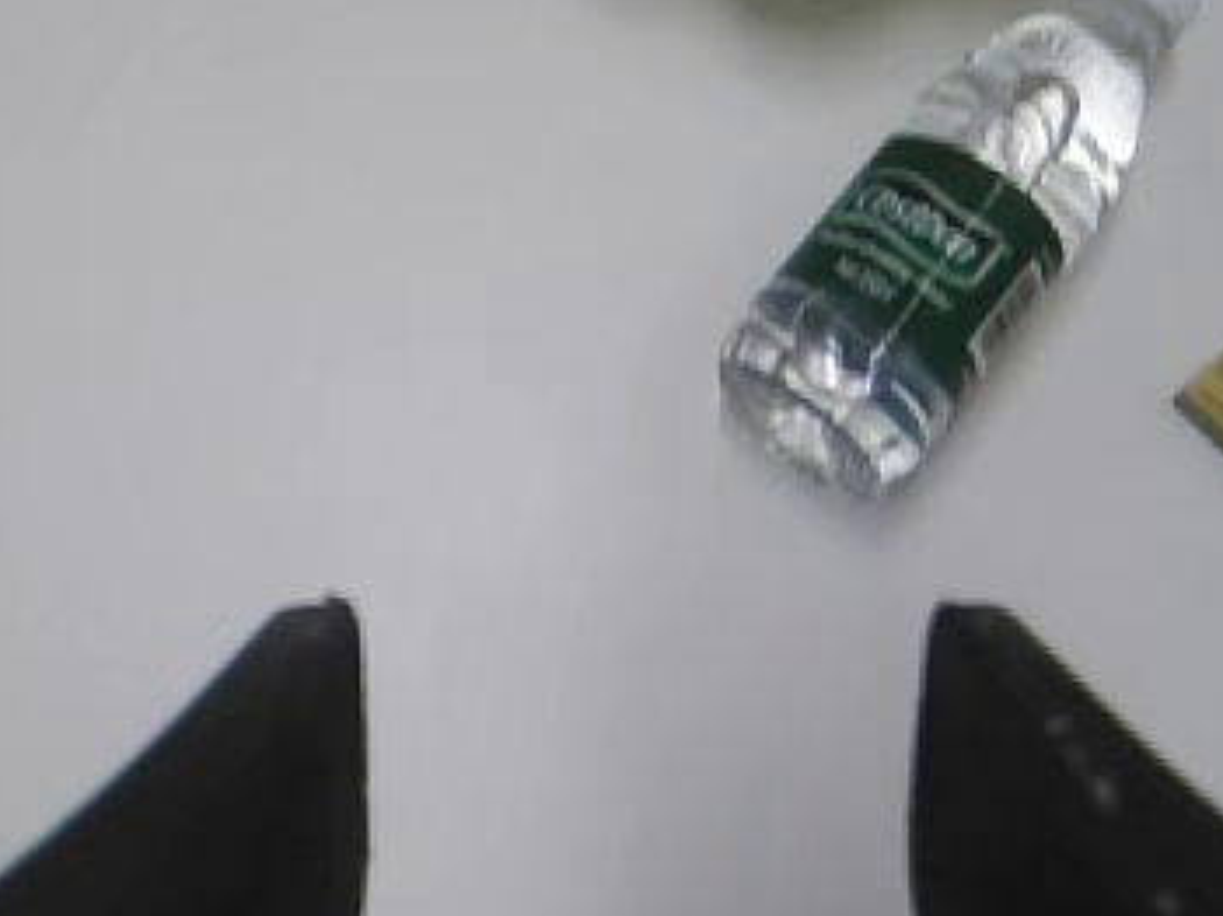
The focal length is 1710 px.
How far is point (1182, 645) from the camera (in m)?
0.45
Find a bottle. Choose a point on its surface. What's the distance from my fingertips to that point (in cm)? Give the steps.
Where the fingertips would meet: pixel (637, 772), depth ≈ 12.0 cm
Bottle: pixel (857, 354), depth ≈ 42.2 cm
Forward = object depth - fingertip depth = 42.2 - 12.0 = 30.2 cm
Right of the fingertips ≈ 6.1 cm
Down from the fingertips ≈ -1.3 cm
Straight-line distance = sqrt(forward^2 + right^2 + down^2) = sqrt(30.2^2 + 6.1^2 + (-1.3)^2) = 30.8 cm
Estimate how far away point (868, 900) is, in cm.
42.2
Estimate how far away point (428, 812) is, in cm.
43.1
